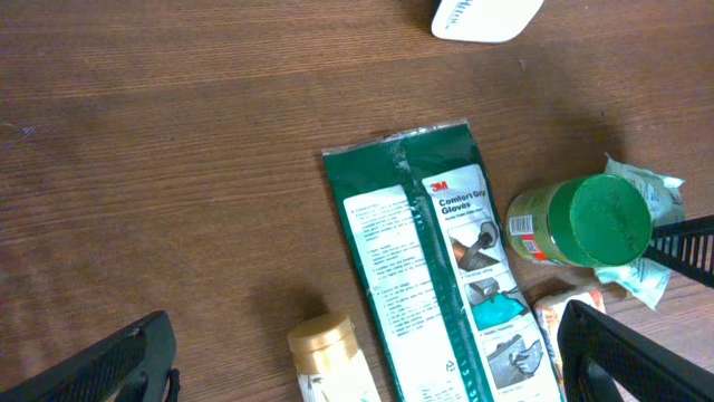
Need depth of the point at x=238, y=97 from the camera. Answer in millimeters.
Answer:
309 millimeters
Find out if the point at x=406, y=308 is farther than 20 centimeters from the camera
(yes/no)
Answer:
yes
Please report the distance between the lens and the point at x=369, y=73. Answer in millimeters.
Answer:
332 millimeters
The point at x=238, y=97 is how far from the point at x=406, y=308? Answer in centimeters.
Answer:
22.6 centimeters
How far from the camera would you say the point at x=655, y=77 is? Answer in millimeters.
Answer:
385 millimeters
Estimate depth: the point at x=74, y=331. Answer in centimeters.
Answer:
26.3 centimeters
